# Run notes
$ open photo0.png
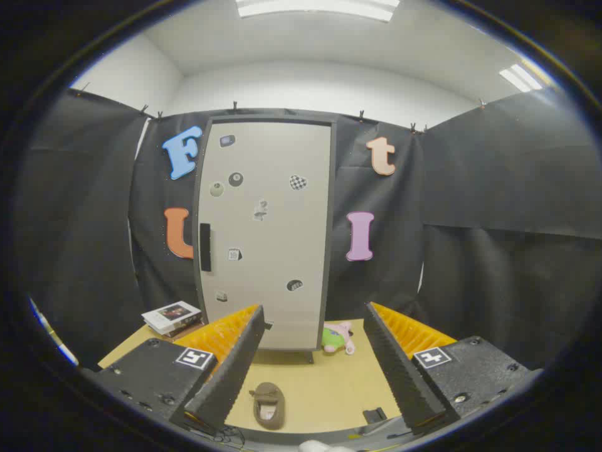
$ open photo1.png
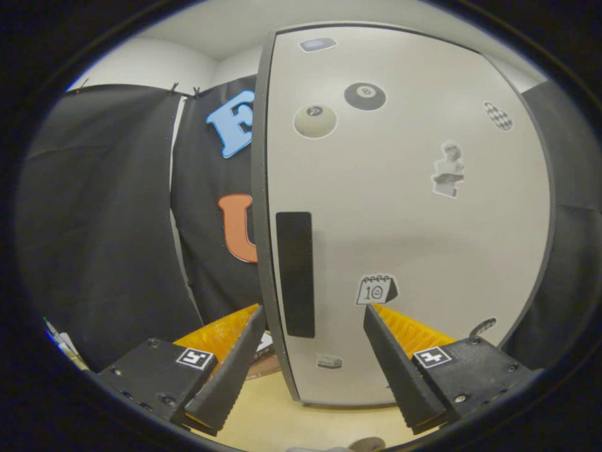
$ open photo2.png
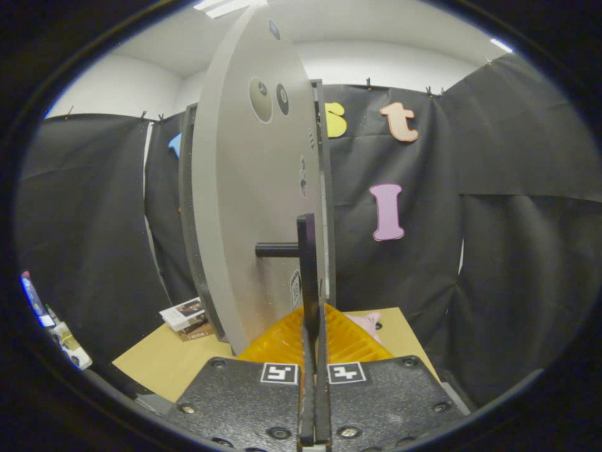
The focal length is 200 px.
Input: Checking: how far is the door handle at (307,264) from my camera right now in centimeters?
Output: 10.9cm
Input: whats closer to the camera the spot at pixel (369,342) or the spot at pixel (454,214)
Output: The spot at pixel (369,342)
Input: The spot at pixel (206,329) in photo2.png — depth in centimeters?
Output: 66.6cm
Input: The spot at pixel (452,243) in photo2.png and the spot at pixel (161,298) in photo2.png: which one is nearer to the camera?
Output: The spot at pixel (452,243) in photo2.png
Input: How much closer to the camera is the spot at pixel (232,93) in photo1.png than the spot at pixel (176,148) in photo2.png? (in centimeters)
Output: 16.1cm
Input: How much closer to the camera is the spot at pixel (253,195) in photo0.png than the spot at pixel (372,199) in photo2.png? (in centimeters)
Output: 39.9cm
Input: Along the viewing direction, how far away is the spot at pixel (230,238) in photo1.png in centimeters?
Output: 80.5cm
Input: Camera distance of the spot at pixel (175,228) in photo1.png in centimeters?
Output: 85.7cm
